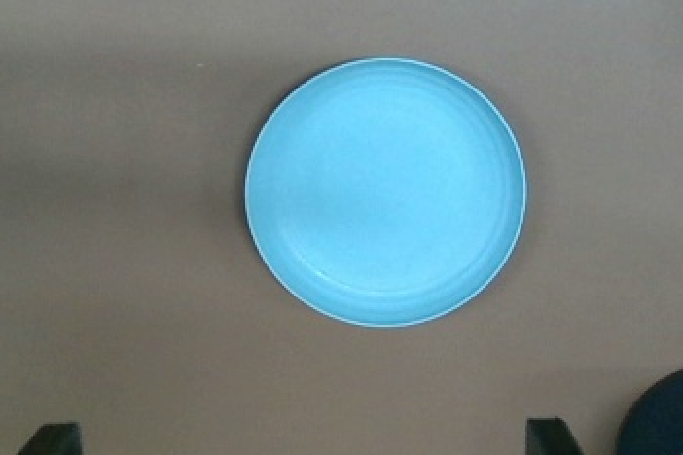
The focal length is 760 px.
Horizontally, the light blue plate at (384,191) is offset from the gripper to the right.
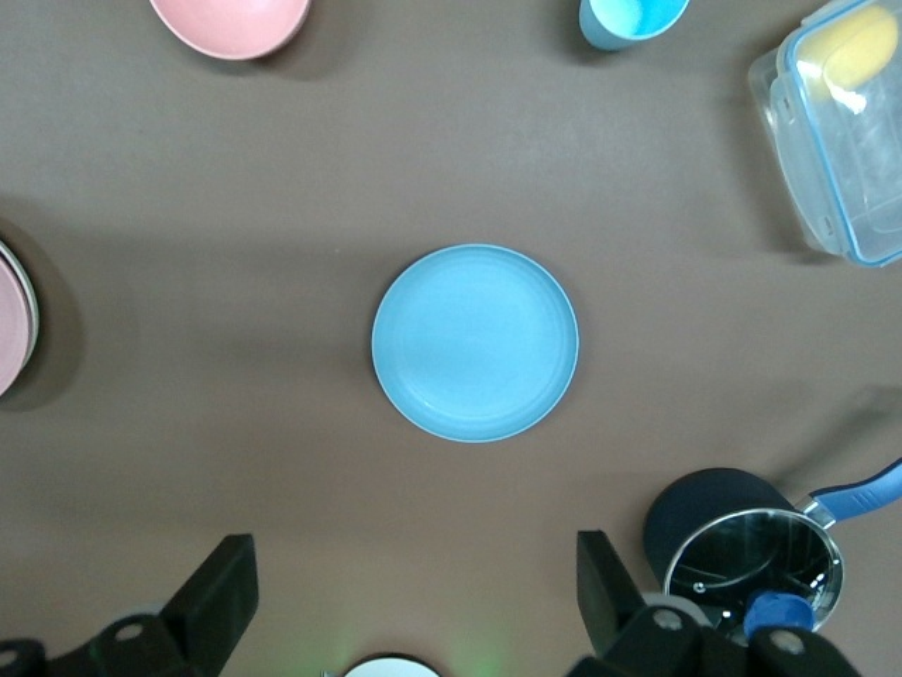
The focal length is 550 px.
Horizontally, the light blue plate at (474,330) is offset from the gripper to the right.
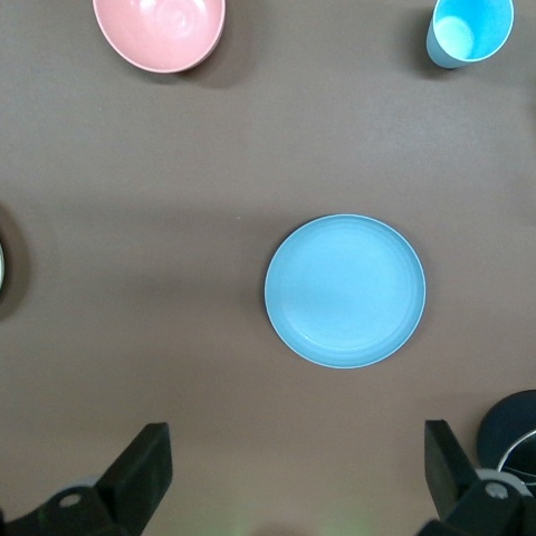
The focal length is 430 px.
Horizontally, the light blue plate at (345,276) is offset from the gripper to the right.
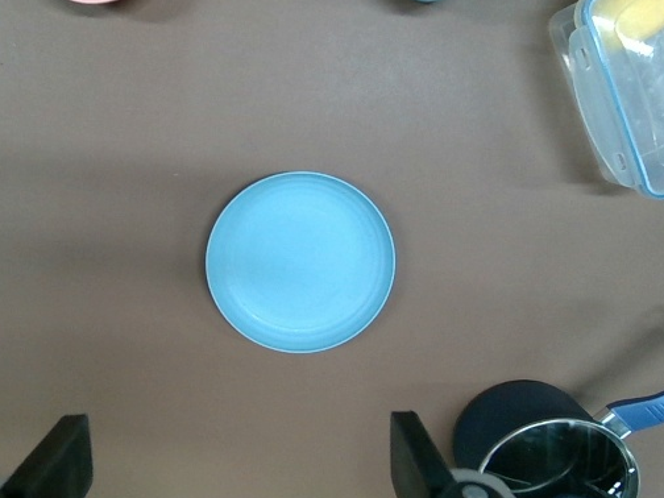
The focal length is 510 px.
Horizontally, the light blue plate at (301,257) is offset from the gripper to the right.
